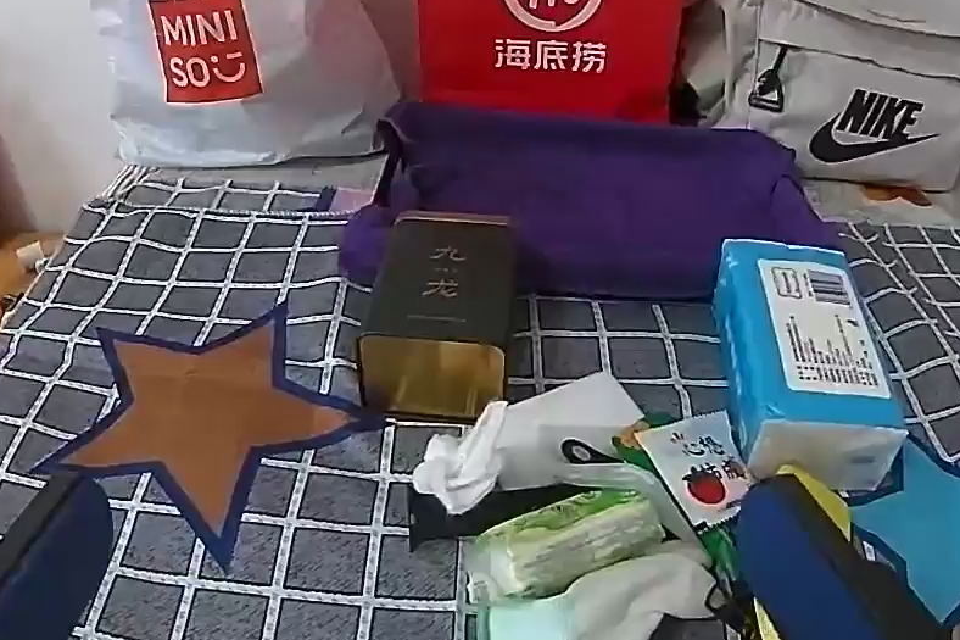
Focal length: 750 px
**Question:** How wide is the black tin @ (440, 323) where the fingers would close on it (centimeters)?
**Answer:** around 7.8 cm

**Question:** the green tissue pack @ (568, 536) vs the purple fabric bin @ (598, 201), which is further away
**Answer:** the purple fabric bin

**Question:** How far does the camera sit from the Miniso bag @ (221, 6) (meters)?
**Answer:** around 0.529 m

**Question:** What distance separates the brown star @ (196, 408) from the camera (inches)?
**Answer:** around 16.4 in

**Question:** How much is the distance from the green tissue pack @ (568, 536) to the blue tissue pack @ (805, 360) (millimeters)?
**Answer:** around 181 mm

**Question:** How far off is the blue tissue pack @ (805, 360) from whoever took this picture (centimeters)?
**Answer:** around 37.0 cm

